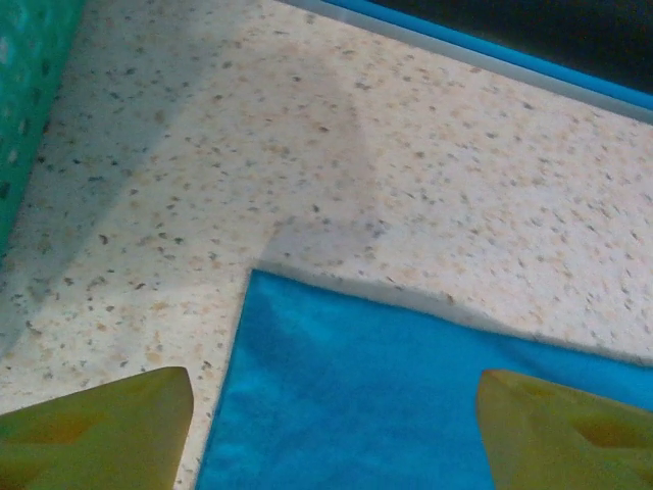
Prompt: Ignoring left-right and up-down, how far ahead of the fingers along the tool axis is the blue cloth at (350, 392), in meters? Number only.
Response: 0.041

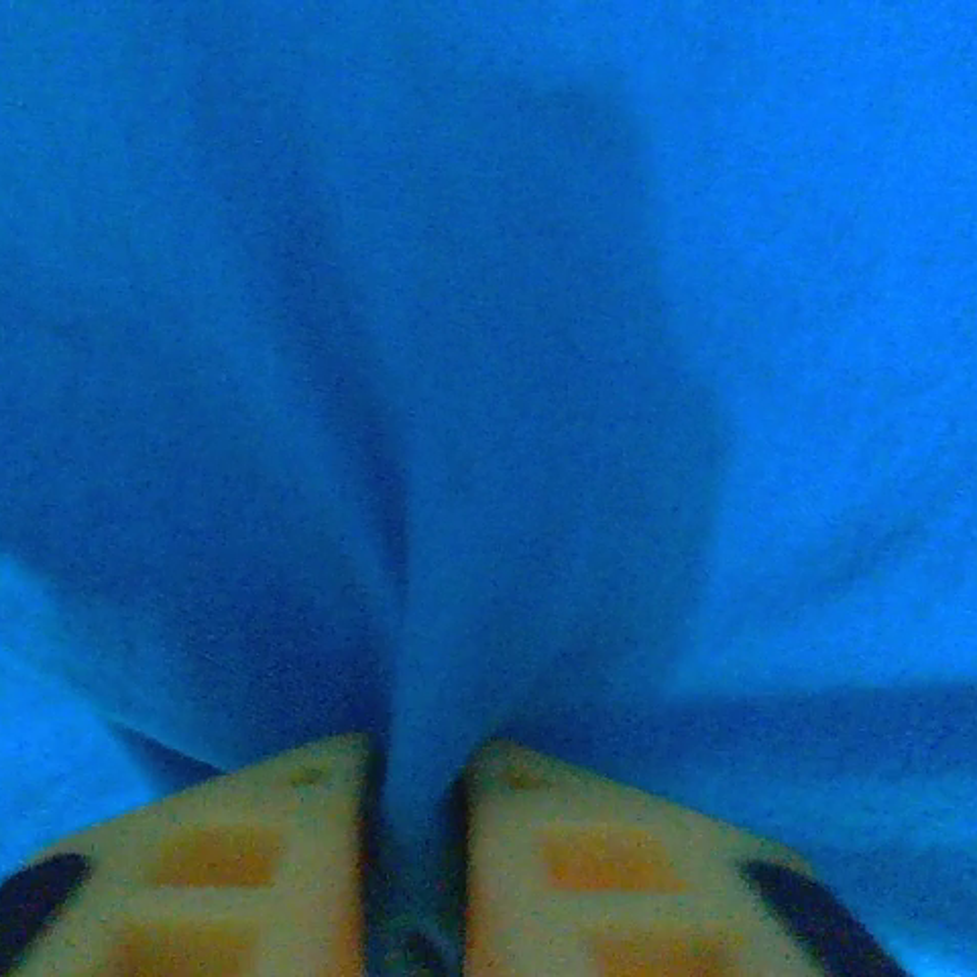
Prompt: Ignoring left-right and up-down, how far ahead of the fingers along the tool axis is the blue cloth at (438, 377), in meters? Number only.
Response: 0.017

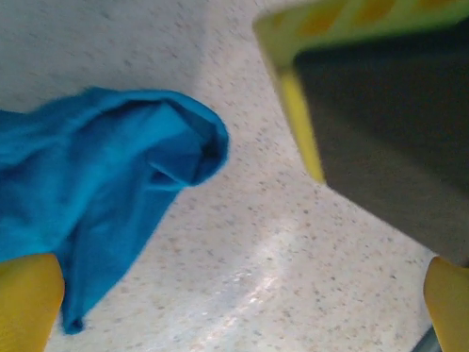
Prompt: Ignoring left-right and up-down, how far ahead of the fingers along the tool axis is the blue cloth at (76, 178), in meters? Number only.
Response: 0.103

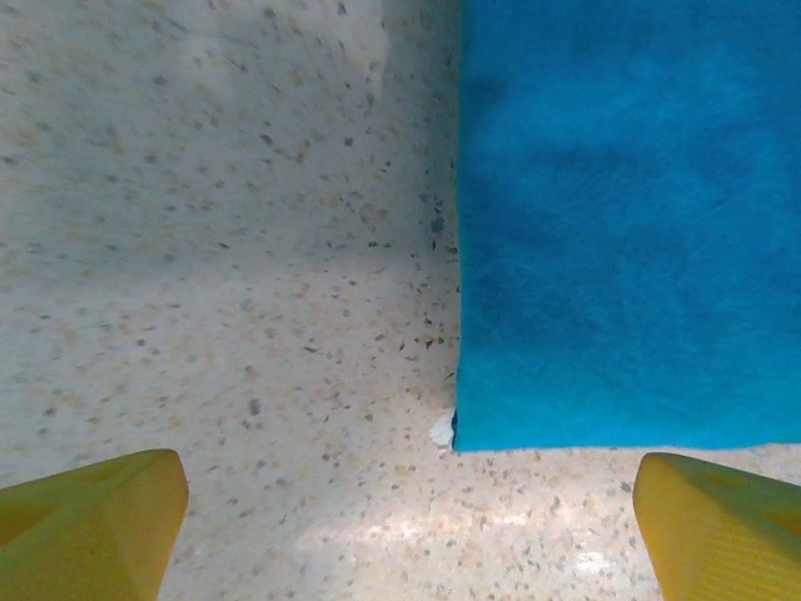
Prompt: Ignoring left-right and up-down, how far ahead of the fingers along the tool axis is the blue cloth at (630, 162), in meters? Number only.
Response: 0.077

